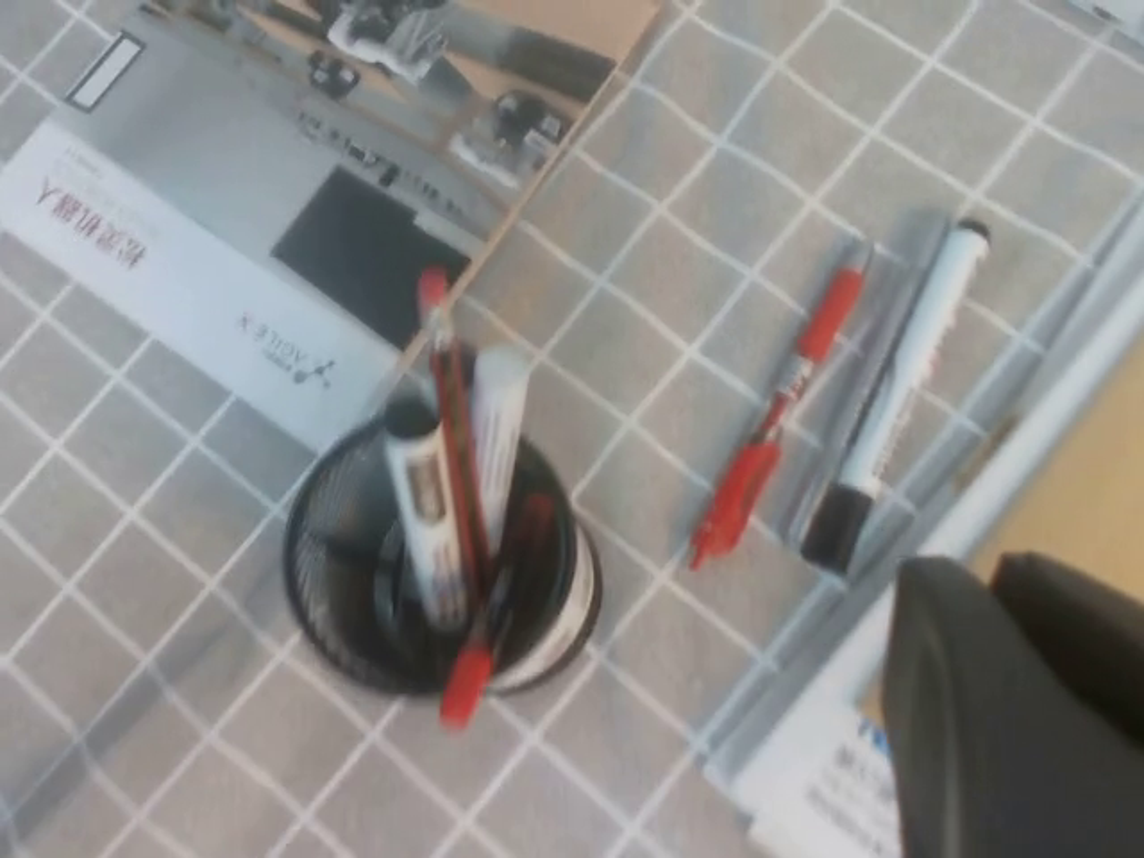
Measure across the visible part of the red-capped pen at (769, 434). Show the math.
Real span ≈ 13.8 cm
Edge pixels: (705, 558), (868, 245)
Span in pixels = √((868 − 705)² + (558 − 245)²) = 353 px
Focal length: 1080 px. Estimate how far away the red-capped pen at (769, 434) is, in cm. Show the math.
Distance from the camera = focal length × real span ÷ span in pixels = 1080 × 13.8 ÷ 353 = 42.2 cm
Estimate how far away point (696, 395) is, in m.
0.418
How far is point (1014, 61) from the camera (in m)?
0.433
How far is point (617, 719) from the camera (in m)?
0.393
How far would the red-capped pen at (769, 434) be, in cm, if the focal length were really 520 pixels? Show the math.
Distance from the camera = focal length × real span ÷ span in pixels = 520 × 13.8 ÷ 353 = 20.3 cm
